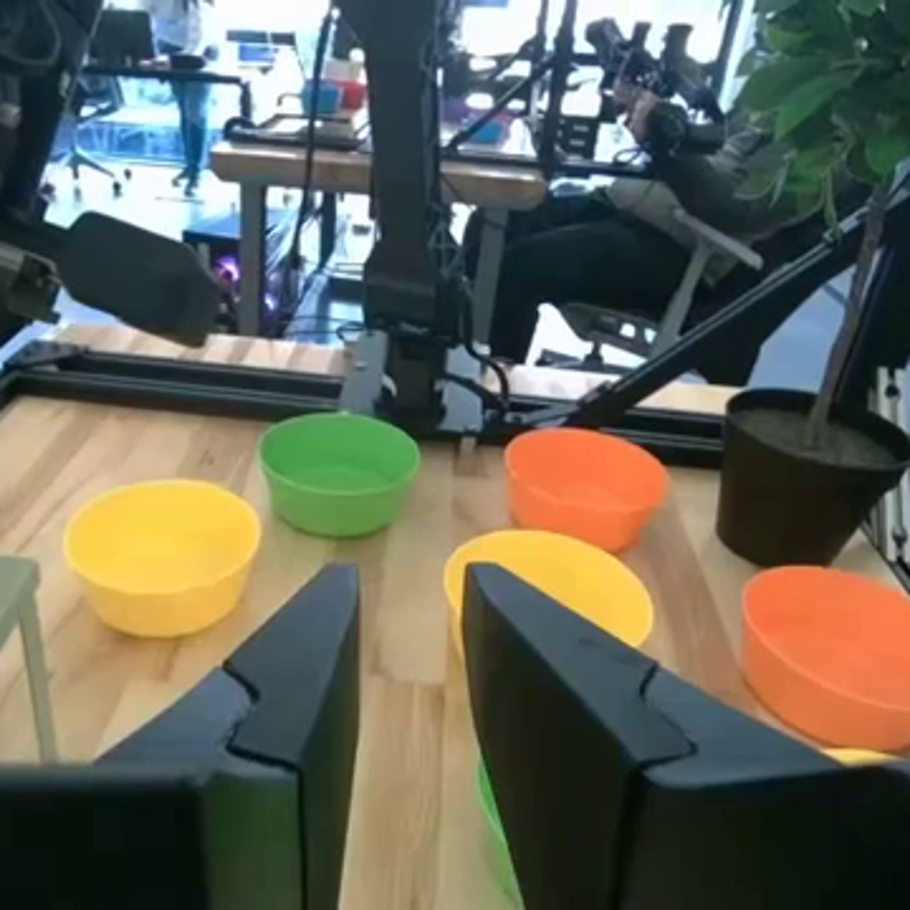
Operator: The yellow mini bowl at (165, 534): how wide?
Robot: 4 inches.
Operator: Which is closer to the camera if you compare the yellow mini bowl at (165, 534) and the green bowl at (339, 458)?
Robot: The yellow mini bowl.
